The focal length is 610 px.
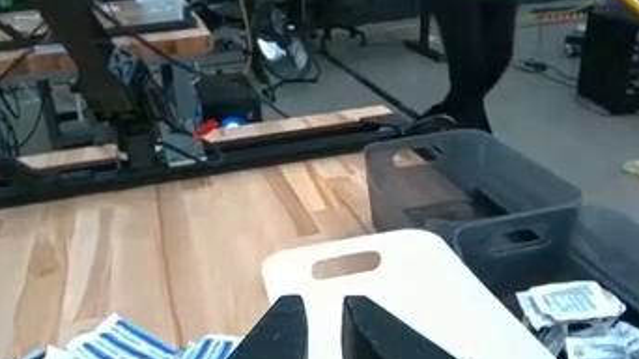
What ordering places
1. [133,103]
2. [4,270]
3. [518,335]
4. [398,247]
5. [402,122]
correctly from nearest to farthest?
[518,335] < [398,247] < [4,270] < [133,103] < [402,122]

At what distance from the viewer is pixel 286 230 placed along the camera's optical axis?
65.6 centimetres

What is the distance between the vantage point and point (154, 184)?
2.581 feet

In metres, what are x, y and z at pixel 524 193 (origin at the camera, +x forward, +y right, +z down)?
(0.599, 0.195, 0.014)

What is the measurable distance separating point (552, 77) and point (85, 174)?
3968 mm

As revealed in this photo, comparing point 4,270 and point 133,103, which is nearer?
point 4,270

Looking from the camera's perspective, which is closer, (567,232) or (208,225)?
(567,232)

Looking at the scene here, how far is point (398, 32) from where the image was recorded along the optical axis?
16.369 ft

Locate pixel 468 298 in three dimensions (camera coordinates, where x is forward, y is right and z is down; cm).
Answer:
(39.9, 9.6, 7.8)

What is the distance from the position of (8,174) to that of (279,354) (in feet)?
2.544

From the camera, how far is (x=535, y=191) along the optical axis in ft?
1.894

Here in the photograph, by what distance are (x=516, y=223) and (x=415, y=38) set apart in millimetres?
4714

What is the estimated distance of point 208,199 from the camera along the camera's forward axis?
73.7 cm

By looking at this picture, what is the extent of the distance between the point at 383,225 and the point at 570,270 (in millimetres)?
194

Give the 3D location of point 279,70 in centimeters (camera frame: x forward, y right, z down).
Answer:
(427.6, -28.7, -75.0)

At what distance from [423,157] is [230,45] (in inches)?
143.42

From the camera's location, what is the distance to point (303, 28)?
14.817 ft

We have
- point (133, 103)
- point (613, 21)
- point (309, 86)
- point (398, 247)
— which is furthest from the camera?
point (309, 86)

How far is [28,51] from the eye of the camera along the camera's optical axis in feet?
5.509

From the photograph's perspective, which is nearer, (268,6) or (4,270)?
(4,270)

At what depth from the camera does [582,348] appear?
407 mm

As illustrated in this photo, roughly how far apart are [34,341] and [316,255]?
0.829ft

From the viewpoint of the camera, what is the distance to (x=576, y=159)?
115.21 inches
